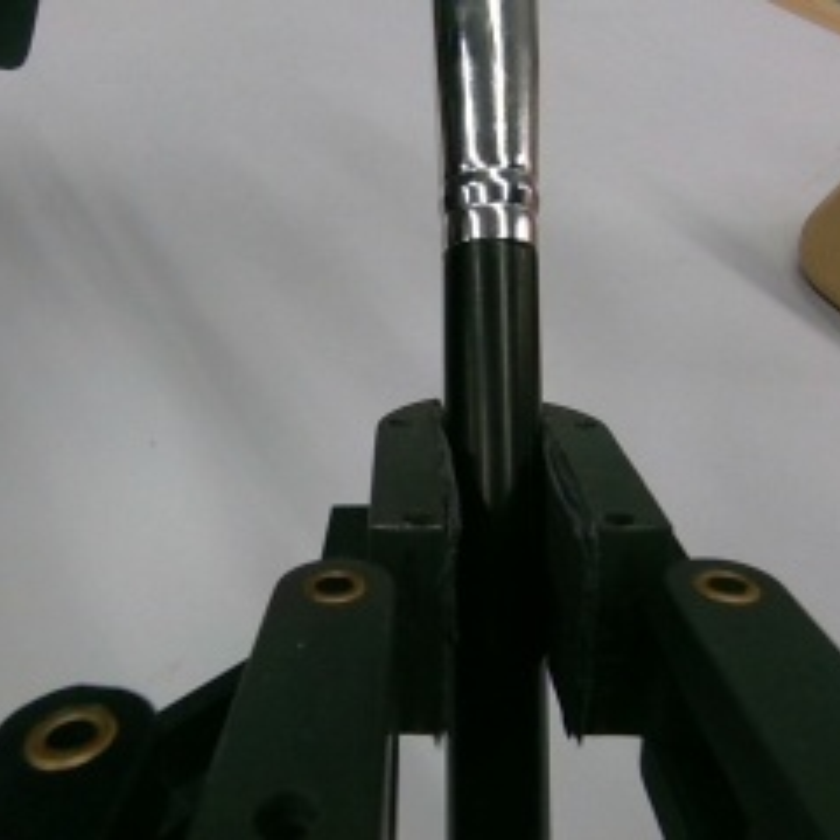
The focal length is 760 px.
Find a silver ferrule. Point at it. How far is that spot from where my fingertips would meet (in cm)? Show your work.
Where the fingertips would meet: at (481, 464), depth ≈ 11.2 cm
Silver ferrule: at (470, 99), depth ≈ 8.3 cm
Forward = object depth − fingertip depth = 8.3 − 11.2 = -2.9 cm
Right of the fingertips ≈ -0.3 cm
Down from the fingertips ≈ -4.1 cm
Straight-line distance = √(forward² + right² + down²) = √((-2.9)² + (-0.3)² + (-4.1)²) = 5.0 cm
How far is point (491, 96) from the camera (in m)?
0.082
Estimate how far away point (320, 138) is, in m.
0.310
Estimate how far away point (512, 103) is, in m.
0.083
